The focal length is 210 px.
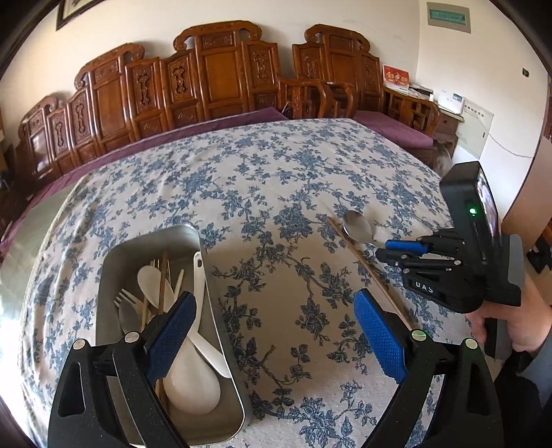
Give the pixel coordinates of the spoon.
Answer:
(356, 227)

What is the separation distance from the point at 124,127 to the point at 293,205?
4.094 feet

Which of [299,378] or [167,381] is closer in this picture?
[167,381]

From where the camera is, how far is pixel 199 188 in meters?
0.359

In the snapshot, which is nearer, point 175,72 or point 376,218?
point 376,218

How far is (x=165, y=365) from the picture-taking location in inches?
2.77

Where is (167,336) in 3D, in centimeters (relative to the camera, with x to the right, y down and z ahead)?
(-4.8, 4.5, 7.8)

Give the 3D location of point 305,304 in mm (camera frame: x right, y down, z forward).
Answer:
(31, 72, 209)

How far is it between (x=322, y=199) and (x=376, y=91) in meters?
1.498

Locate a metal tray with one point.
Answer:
(220, 327)

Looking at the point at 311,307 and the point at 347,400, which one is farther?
the point at 311,307

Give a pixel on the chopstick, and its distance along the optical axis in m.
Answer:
(369, 268), 0.231 m

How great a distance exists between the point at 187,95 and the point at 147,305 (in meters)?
1.205

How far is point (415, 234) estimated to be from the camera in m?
0.273

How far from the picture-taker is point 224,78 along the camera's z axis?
3.127 feet

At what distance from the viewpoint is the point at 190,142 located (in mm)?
529

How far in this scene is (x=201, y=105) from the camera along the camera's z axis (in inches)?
39.46

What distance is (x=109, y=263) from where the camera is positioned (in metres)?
0.182

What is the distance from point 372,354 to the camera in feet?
0.545

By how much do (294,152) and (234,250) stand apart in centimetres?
29.4
